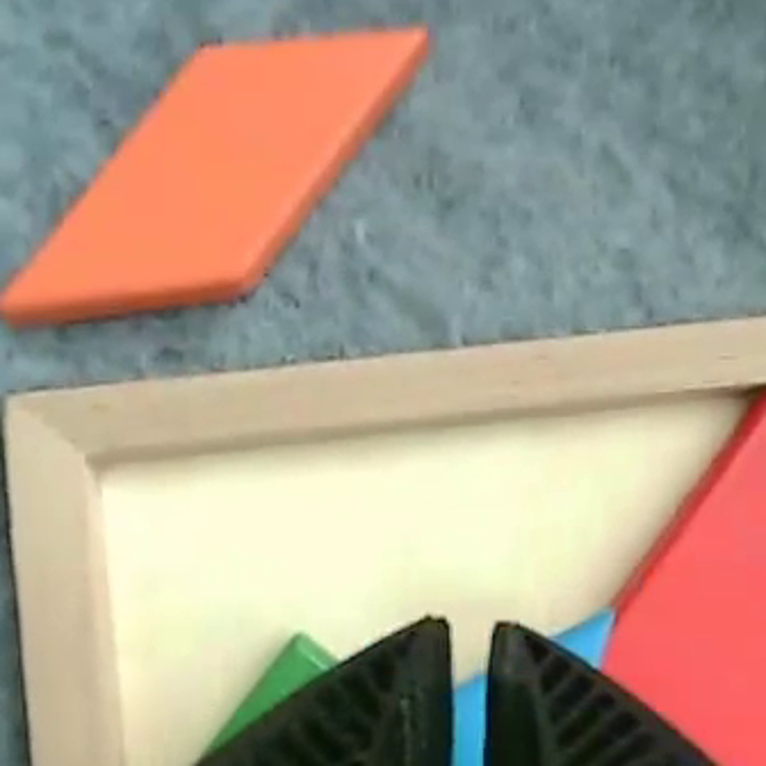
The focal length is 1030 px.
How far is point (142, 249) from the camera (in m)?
0.146
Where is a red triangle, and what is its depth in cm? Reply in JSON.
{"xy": [744, 616], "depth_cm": 15.0}
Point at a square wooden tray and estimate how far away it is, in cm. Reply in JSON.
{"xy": [425, 377], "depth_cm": 14.9}
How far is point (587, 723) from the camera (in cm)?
10.6
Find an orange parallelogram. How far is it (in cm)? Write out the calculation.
Location: (219, 172)
Endpoints: (141, 116), (290, 236)
Apparent size = sqrt((290 - 141)^2 + (236 - 116)^2) = 191 px
True size ≈ 2.6 cm
Depth = focal length * true size / apparent size = 1030 * 2.6 / 191 = 14.0 cm
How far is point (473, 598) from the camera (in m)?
0.152
